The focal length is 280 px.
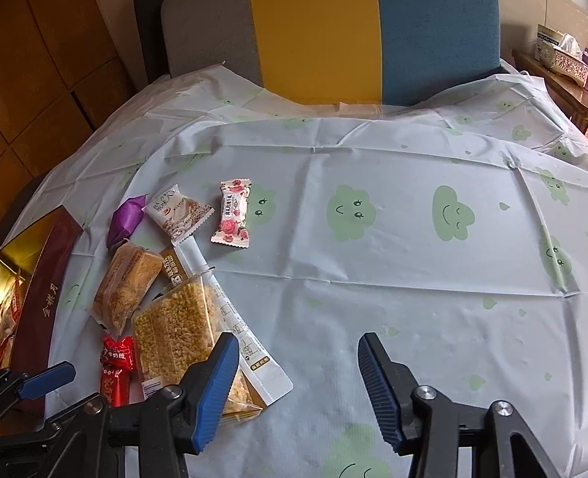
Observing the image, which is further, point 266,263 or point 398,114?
point 398,114

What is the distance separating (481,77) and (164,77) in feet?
3.569

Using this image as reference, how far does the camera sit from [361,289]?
0.203m

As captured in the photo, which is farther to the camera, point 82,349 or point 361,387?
point 82,349

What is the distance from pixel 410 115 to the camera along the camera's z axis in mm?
592

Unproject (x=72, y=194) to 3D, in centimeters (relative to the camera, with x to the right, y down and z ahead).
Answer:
(-42.3, -9.7, 40.3)

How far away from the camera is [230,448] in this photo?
0.465ft

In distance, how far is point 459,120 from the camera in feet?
1.732

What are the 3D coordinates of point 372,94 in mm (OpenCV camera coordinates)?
(235, -446, 745)

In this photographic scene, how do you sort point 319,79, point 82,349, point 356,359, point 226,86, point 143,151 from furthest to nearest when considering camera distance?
1. point 319,79
2. point 226,86
3. point 143,151
4. point 82,349
5. point 356,359

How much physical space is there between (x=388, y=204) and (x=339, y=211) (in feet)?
0.156

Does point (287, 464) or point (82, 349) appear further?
point (82, 349)

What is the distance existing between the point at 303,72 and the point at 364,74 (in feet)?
0.605

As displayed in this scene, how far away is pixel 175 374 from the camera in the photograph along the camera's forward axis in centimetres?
15.4

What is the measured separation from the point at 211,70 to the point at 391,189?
725mm

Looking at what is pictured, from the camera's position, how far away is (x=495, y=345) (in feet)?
0.508

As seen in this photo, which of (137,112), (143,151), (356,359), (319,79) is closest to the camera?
(356,359)

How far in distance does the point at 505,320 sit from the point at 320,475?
0.177 m

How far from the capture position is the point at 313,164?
0.298 m

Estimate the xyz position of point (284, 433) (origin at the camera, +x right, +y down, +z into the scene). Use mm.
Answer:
(-6, 124, 146)

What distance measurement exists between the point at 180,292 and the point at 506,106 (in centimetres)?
75.4

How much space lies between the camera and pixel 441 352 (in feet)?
0.534

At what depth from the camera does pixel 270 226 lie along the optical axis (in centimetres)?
25.5
